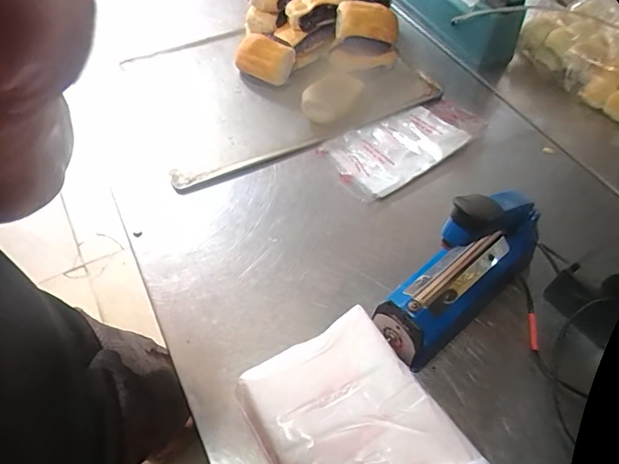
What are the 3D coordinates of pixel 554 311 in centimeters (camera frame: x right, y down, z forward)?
(28.0, 9.1, 52.8)

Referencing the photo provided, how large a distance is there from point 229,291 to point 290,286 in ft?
0.24

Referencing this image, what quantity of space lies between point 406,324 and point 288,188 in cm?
27.8

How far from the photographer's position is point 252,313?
1.755 feet

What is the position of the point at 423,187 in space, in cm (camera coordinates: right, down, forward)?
(15.7, -6.2, 63.4)

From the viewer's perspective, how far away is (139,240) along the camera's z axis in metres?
0.59

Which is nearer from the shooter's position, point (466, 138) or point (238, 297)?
point (238, 297)

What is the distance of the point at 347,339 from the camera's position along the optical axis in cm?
45.3

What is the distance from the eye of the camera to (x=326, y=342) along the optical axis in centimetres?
45.0

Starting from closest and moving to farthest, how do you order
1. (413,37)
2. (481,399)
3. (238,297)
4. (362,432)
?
(362,432) → (481,399) → (238,297) → (413,37)

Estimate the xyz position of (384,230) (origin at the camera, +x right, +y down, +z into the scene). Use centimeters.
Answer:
(9.8, -0.2, 60.5)

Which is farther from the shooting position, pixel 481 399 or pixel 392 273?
pixel 392 273

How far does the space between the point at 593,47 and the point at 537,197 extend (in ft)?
1.00

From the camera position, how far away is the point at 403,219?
61.5cm

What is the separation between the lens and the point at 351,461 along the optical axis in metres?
0.39

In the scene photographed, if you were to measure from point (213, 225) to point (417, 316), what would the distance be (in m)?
0.29

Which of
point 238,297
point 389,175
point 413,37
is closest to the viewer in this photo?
point 238,297

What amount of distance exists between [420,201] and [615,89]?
0.38 m

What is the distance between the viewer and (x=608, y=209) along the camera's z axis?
2.074ft

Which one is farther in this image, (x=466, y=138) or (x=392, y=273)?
(x=466, y=138)

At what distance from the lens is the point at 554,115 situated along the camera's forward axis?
756mm

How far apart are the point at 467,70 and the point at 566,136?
19.9cm

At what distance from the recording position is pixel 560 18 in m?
0.76
